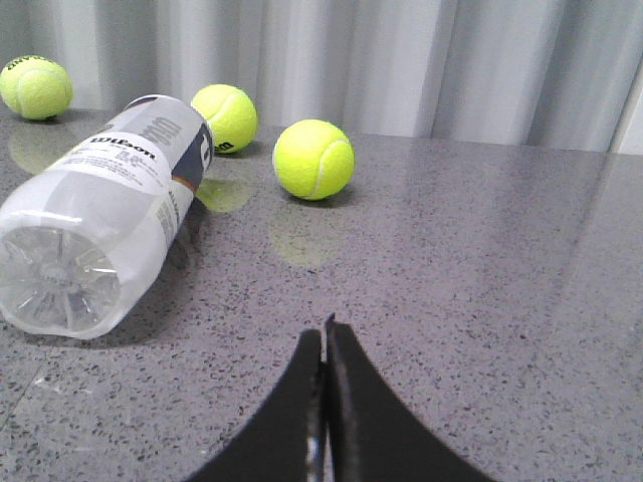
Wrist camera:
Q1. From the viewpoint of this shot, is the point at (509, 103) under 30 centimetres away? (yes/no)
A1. No.

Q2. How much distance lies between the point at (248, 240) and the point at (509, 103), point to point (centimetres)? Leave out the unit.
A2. 46

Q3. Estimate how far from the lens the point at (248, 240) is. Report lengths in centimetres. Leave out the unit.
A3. 34

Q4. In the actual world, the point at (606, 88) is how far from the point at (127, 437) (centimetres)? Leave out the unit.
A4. 69

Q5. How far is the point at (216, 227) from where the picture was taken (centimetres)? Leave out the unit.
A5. 35

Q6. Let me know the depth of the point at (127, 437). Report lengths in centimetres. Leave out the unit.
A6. 19

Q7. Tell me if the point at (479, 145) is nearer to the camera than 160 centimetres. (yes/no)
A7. Yes.

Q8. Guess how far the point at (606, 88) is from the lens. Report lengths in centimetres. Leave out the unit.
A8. 65

